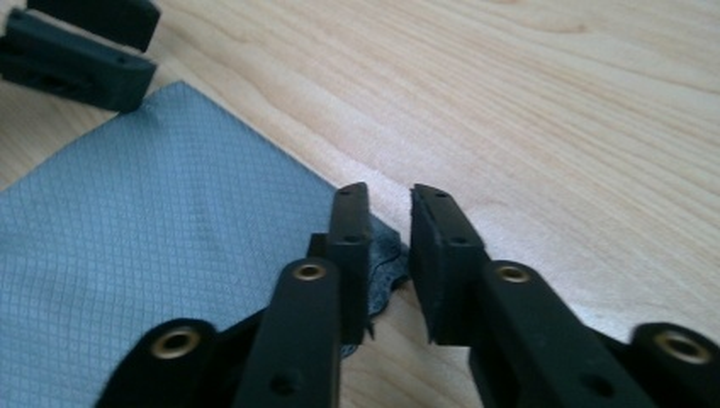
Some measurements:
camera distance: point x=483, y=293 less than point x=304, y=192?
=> Yep.
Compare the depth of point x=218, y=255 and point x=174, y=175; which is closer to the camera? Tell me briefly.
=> Point x=218, y=255.
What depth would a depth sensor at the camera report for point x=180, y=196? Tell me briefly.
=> Roughly 12.5 cm from the viewpoint.
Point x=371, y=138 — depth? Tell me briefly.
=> Roughly 14.2 cm.
